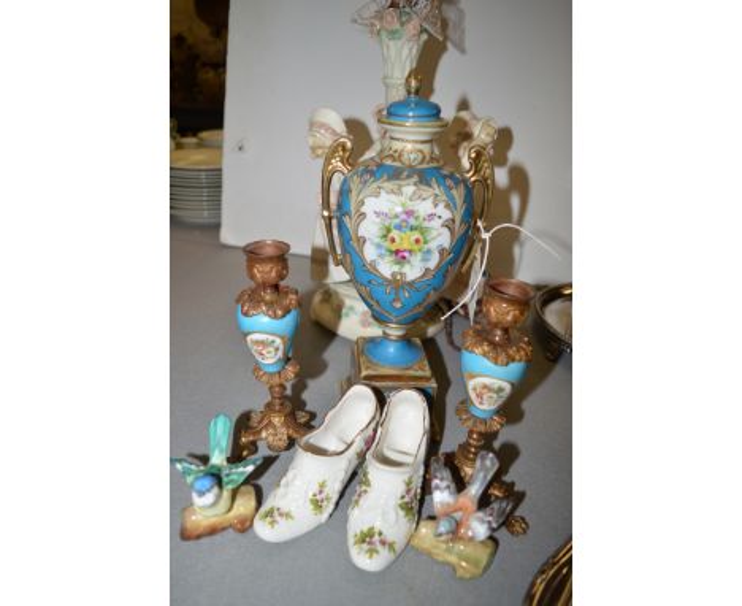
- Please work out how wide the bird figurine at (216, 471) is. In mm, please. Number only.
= 76
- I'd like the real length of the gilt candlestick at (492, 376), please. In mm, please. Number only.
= 193
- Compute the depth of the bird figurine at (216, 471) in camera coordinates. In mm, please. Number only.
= 657
